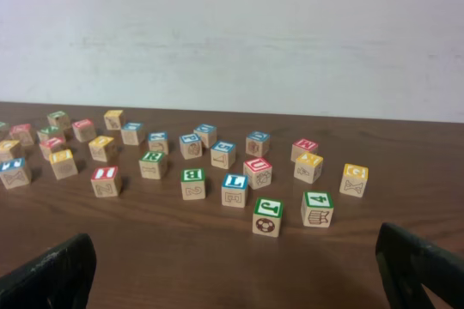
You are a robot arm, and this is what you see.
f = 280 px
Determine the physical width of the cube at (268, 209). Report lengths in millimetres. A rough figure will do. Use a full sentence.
The width across the cube at (268, 209) works out to 30 mm.
